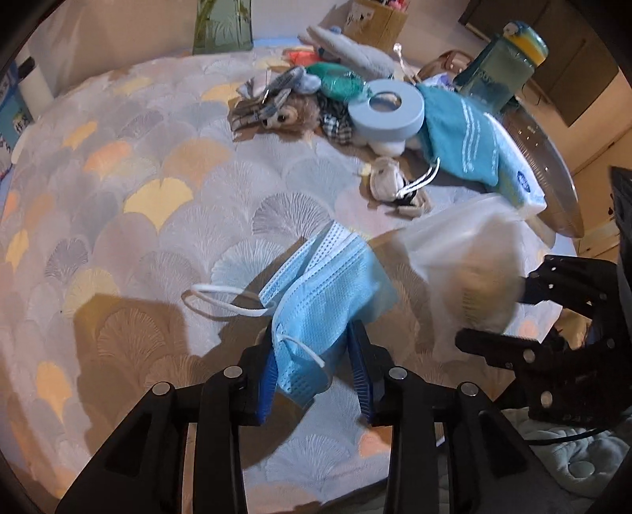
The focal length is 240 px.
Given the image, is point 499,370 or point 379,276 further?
point 499,370

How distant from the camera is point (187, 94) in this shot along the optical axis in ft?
0.618

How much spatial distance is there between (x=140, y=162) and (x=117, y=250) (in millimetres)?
80

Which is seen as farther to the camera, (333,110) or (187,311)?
(333,110)

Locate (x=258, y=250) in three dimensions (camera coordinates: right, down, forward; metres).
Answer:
(-0.036, -0.009, 0.157)

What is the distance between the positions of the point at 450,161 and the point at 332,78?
0.414ft

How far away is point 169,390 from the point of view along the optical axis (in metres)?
0.064

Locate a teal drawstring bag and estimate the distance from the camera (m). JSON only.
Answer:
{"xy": [462, 134], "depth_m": 0.178}

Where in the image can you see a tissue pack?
(521, 185)

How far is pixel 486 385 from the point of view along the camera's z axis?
0.544 feet

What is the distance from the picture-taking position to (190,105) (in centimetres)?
18.4

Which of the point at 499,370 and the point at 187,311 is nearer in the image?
the point at 187,311

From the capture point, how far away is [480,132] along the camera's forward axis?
18.3 cm

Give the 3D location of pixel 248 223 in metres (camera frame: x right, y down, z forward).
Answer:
(-0.044, -0.028, 0.161)

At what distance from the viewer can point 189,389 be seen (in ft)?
0.234

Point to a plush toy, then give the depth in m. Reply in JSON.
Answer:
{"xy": [284, 115], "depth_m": 0.171}

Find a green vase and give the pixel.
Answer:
(222, 28)

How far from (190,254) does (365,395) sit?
0.434ft

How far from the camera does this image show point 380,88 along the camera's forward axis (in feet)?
0.555

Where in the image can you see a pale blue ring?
(387, 110)

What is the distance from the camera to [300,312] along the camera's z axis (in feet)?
0.377

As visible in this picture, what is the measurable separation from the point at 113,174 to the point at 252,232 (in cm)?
14.4

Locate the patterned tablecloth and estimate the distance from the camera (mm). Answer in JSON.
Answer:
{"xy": [157, 197], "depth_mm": 151}
